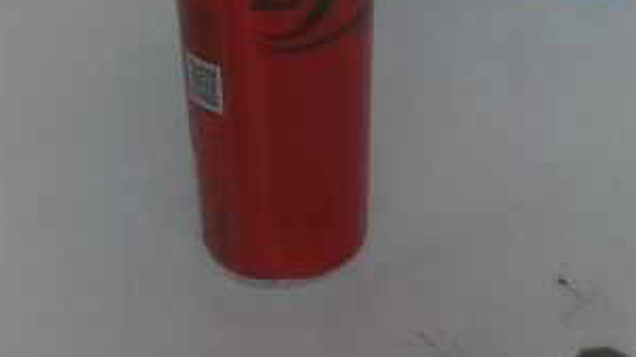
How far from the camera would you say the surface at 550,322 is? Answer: ~0.291 m
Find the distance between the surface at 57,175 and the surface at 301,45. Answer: ~0.156 m
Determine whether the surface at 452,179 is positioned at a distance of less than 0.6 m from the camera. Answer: Yes
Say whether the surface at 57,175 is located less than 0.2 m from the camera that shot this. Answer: No
